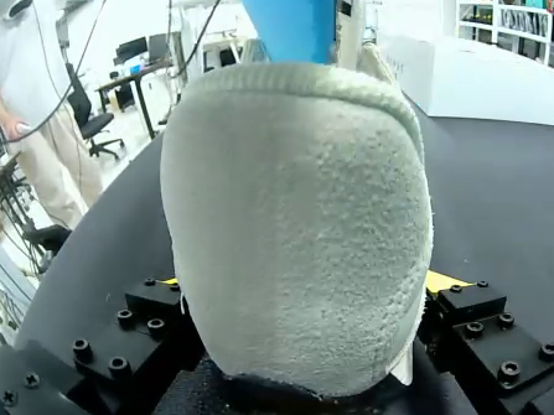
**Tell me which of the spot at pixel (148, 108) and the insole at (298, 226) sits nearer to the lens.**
The insole at (298, 226) is nearer the lens.

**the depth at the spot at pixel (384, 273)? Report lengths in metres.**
Roughly 0.053 metres from the viewpoint.

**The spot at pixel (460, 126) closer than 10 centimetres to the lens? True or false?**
False.

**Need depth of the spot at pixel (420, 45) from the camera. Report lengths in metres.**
The depth is 0.278 metres.

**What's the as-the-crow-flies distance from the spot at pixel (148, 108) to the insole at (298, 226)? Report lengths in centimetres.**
Around 263.1 centimetres, point to point.

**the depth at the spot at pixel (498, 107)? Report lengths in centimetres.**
Close to 25.8 centimetres.

